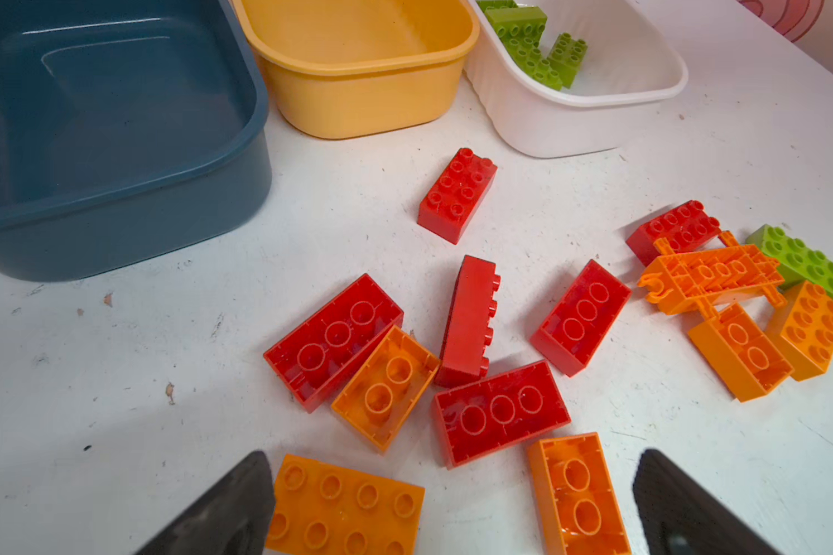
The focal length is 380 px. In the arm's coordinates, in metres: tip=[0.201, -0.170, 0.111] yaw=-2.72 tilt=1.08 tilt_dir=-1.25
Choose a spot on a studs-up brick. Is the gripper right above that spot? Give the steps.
Studs-up brick: at (347, 516)
Going straight down, the gripper lands at: (413, 502)
Offset right in the picture ≈ -0.026 m
Offset up in the picture ≈ -0.005 m
Picture right, in the arm's axes = (cos(yaw), sin(yaw)) = (cos(-2.72), sin(-2.72)) = (-0.912, -0.409)
Picture up, in the arm's axes = (-sin(yaw), cos(yaw)) = (0.409, -0.912)
Move = offset right · picture right + offset up · picture up = -0.026 · (-0.912, -0.409) + (-0.005) · (0.409, -0.912) = (0.022, 0.015) m
New position = tip + move = (0.201, -0.170) + (0.022, 0.015) = (0.223, -0.155) m
Distance to move = √(0.022² + 0.015²) = 0.027 m
Lined up (within 0.02 m)? 0.027 ≥ 0.02, so no
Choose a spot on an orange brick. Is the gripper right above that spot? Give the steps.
Orange brick: at (586, 537)
Going straight down, the gripper lands at: (413, 502)
Offset right in the picture ≈ 0.080 m
Offset up in the picture ≈ -0.013 m
Picture right, in the arm's axes = (cos(yaw), sin(yaw)) = (cos(-2.72), sin(-2.72)) = (-0.912, -0.409)
Picture up, in the arm's axes = (-sin(yaw), cos(yaw)) = (0.409, -0.912)
Move = offset right · picture right + offset up · picture up = 0.080 · (-0.912, -0.409) + (-0.013) · (0.409, -0.912) = (-0.078, -0.021) m
New position = tip + move = (0.201, -0.170) + (-0.078, -0.021) = (0.123, -0.191) m
Distance to move = √((-0.078)² + (-0.021)²) = 0.081 m
Lined up (within 0.02 m)? 0.081 ≥ 0.02, so no
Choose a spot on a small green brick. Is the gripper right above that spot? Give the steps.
Small green brick: at (805, 265)
Going straight down, the gripper lands at: (413, 502)
Offset right in the picture ≈ 0.287 m
Offset up in the picture ≈ 0.144 m
Picture right, in the arm's axes = (cos(yaw), sin(yaw)) = (cos(-2.72), sin(-2.72)) = (-0.912, -0.409)
Picture up, in the arm's axes = (-sin(yaw), cos(yaw)) = (0.409, -0.912)
Move = offset right · picture right + offset up · picture up = 0.287 · (-0.912, -0.409) + 0.144 · (0.409, -0.912) = (-0.203, -0.249) m
New position = tip + move = (0.201, -0.170) + (-0.203, -0.249) = (-0.002, -0.419) m
Distance to move = √((-0.203)² + (-0.249)²) = 0.321 m
Lined up (within 0.02 m)? 0.321 ≥ 0.02, so no
